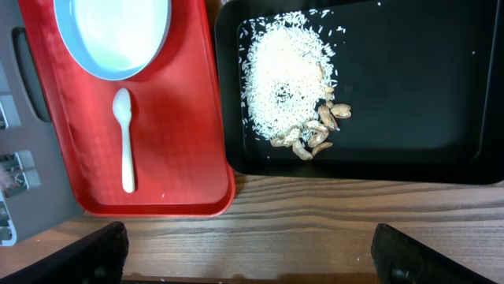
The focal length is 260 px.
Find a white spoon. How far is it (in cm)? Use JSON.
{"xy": [121, 106], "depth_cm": 36.7}
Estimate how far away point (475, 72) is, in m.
0.238
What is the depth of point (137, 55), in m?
0.345
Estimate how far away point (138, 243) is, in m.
0.426
